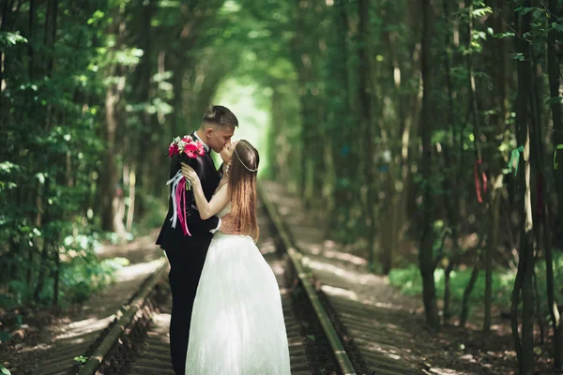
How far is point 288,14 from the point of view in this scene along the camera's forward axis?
23688mm

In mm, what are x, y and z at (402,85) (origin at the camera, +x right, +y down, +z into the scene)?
(1851, -1563, 11539)

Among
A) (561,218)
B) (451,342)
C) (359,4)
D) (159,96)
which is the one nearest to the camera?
(561,218)

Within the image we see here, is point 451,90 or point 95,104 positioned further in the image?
point 95,104

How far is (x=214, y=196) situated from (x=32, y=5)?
4478mm

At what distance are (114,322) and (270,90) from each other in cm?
3308

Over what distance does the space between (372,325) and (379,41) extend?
7.72 meters

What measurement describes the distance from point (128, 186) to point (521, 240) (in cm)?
1303

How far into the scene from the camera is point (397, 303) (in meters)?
11.1

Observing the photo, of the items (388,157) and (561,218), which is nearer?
(561,218)

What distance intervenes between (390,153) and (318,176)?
33.8 ft

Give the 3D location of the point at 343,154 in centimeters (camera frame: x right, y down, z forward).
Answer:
(149, -80, 1797)

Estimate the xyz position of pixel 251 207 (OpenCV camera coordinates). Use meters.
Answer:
(-0.23, 0.16, 5.94)

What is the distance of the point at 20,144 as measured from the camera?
8.98m

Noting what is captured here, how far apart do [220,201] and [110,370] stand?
200cm

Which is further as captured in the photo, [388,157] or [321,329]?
[388,157]

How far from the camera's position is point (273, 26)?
78.6 ft

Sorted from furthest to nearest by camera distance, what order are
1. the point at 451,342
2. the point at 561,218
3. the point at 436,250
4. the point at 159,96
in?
the point at 159,96 > the point at 436,250 > the point at 451,342 > the point at 561,218

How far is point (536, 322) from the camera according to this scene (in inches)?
373

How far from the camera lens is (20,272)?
9391 millimetres

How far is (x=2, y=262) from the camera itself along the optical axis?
8945 millimetres

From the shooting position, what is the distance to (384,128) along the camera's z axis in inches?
545

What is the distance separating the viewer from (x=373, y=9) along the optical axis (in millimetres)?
13820
